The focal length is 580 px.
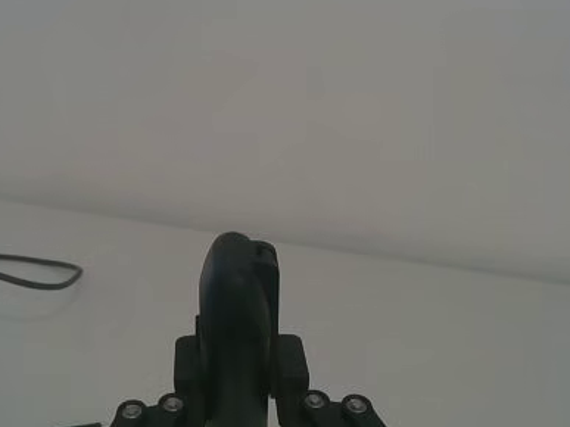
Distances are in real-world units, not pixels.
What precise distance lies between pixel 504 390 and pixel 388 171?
24.0cm

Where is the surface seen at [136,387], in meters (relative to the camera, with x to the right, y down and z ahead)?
(-0.110, 0.130, 0.417)

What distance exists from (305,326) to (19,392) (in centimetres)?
23.5

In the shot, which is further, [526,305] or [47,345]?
[526,305]

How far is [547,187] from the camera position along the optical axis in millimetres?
583

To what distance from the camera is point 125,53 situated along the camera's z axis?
593 mm

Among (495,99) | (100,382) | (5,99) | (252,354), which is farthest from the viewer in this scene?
(5,99)

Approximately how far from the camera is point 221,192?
2.127ft

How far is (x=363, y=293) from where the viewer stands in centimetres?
54.9

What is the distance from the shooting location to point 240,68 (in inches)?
22.84

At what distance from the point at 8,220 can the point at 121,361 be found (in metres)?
0.279

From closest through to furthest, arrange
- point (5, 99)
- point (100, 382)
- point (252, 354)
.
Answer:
point (252, 354) → point (100, 382) → point (5, 99)

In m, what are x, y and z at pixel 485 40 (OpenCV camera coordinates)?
(0.173, -0.151, 0.532)

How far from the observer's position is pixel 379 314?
52.5cm

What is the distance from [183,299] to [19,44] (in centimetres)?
34.0

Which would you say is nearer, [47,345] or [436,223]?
[47,345]

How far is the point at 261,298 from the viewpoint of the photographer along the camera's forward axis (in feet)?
0.498

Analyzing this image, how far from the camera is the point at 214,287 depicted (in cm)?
14.9

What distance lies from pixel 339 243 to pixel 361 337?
0.572 ft

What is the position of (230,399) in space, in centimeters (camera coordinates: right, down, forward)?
(-1.5, 5.0, 15.3)

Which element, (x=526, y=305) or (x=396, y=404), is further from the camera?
(x=526, y=305)

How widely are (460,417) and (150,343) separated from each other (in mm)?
241

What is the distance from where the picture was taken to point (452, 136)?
57.5cm
